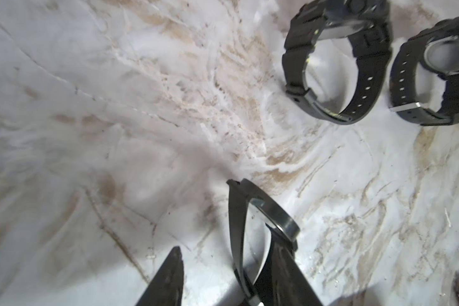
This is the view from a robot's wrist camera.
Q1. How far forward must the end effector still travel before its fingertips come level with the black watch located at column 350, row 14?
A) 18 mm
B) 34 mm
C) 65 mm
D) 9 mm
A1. C) 65 mm

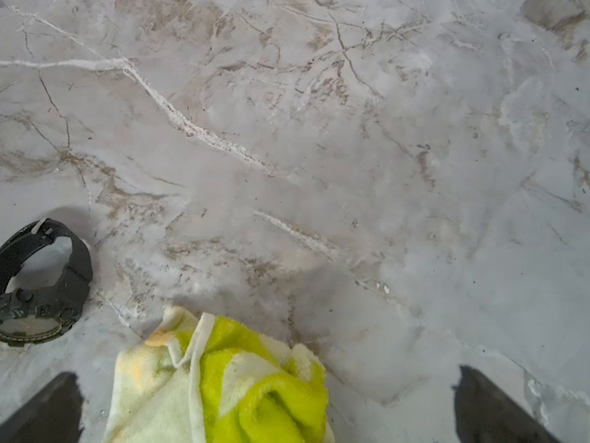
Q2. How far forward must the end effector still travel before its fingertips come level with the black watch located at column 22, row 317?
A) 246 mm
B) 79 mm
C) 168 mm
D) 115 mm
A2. D) 115 mm

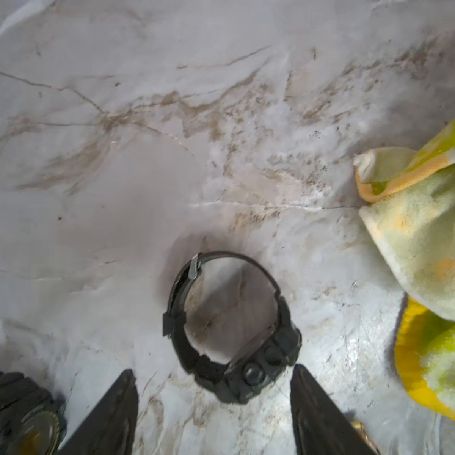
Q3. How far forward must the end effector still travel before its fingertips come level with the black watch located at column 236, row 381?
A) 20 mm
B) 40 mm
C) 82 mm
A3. A) 20 mm

